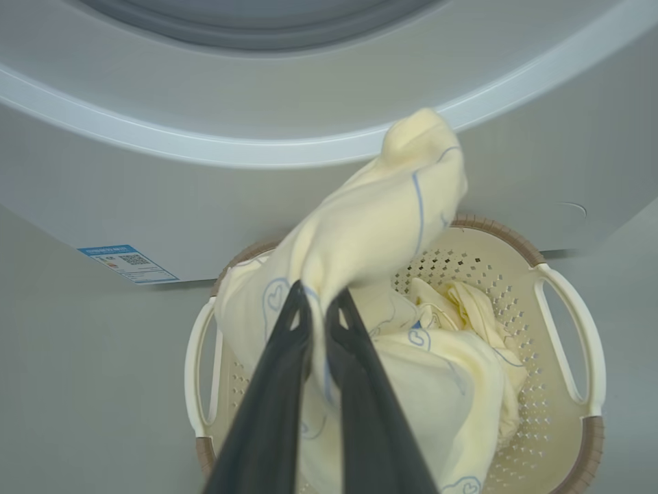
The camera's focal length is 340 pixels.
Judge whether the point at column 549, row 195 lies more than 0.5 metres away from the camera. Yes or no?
No.
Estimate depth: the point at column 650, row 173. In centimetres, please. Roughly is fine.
27 centimetres.
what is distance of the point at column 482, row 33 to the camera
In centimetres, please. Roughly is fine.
18 centimetres.
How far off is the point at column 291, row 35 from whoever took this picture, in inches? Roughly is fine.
The point at column 291, row 35 sits about 7 inches away.
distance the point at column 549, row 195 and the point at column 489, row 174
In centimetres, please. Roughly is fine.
I get 7 centimetres.
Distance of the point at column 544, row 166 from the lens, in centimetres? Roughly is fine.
The camera is 26 centimetres from the point at column 544, row 166.
